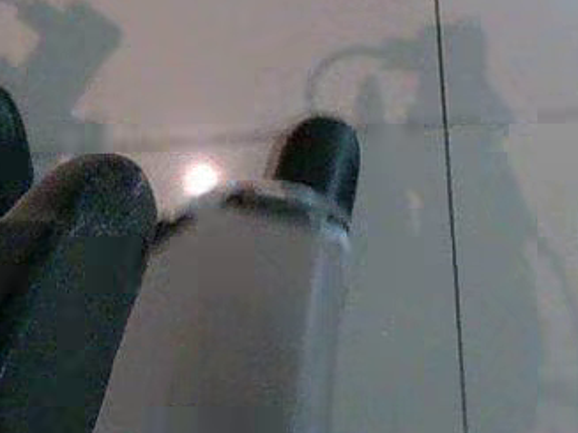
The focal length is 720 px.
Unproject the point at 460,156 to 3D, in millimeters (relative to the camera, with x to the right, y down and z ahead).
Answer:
(149, -52, 615)

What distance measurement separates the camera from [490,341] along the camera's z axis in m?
0.639

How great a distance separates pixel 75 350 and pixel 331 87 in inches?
21.15

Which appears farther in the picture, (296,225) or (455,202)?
(455,202)

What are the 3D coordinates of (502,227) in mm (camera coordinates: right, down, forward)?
(187, 9, 624)

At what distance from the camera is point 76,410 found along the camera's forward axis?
81mm

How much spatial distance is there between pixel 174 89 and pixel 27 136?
13.5 centimetres

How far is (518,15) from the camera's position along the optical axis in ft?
1.920

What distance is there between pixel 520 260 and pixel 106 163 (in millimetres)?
582

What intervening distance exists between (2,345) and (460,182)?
0.587m

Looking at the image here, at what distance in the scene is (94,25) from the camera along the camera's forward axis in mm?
594

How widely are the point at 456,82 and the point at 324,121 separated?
4.62 inches

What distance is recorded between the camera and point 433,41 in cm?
59.0

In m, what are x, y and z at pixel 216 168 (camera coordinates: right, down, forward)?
(-0.062, -0.041, 0.617)

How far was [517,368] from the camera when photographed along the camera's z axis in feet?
2.110

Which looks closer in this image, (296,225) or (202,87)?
(296,225)

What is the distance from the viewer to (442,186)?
628 mm

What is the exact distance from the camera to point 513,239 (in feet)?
2.052

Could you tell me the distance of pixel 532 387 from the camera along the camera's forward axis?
2.121ft
